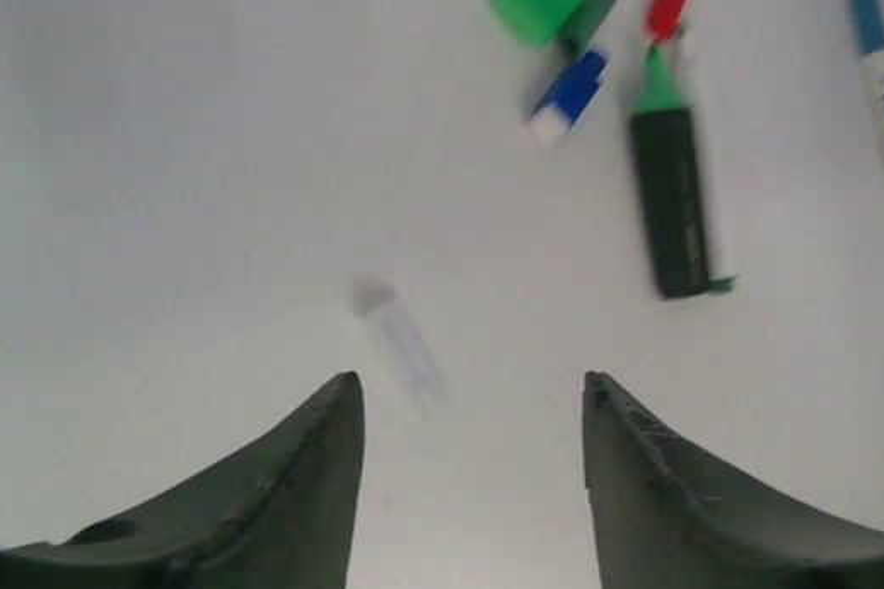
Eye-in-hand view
What would the thick black-barrelled marker measure tip to tip, in metres?
0.096
Edge to edge, how wide is the thick black-barrelled marker, in metres?
0.024
Between the thick black-barrelled marker and the blue cap at x=866, y=7, which is further from where the shot was taken?
blue cap
